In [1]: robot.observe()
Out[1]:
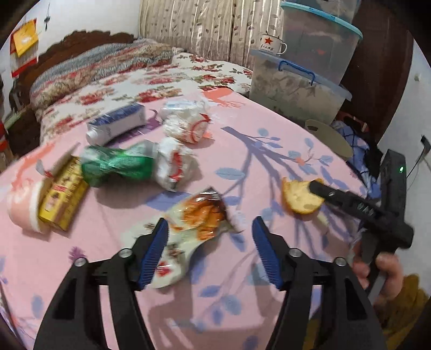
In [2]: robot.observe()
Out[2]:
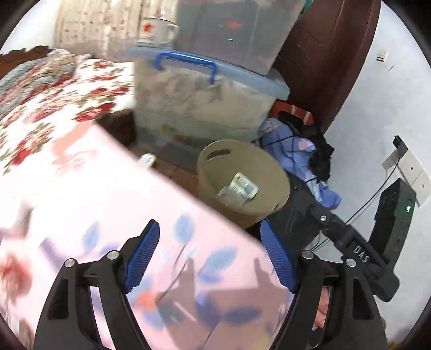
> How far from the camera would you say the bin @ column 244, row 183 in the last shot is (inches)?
around 18.3 inches
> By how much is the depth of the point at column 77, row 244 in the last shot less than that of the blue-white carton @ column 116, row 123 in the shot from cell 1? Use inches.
4.3 inches
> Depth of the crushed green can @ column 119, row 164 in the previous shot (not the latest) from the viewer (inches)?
around 6.4 inches
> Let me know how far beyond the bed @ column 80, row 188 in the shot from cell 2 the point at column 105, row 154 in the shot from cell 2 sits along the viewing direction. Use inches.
around 2.4 inches
